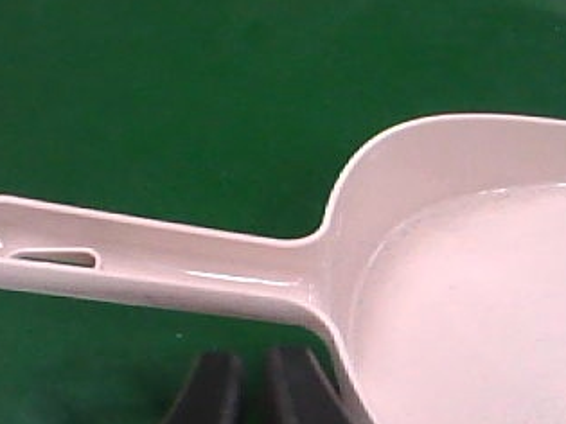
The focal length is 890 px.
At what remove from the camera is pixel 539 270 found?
391mm

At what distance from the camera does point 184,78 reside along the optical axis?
48.4 centimetres

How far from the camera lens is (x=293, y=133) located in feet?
1.493

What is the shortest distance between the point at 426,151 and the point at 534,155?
0.186 ft

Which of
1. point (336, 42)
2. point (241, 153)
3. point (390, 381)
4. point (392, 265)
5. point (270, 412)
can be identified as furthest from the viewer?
point (336, 42)

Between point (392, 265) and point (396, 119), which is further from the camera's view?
point (396, 119)

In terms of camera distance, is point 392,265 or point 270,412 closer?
point 270,412

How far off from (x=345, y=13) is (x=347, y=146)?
11.5 centimetres

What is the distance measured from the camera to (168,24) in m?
0.518

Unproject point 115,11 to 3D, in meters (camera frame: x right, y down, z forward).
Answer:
(-0.100, -0.120, 0.526)

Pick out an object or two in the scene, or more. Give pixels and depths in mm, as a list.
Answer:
- dustpan (529, 336): 368 mm

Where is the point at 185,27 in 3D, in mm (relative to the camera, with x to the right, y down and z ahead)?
(-57, -108, 515)

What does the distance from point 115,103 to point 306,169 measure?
11.2 cm

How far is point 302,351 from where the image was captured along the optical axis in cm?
12.1

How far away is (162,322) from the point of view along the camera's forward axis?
37.3 centimetres

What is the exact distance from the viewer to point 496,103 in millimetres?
472

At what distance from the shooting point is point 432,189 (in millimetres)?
404

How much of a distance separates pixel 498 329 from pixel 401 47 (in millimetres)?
196
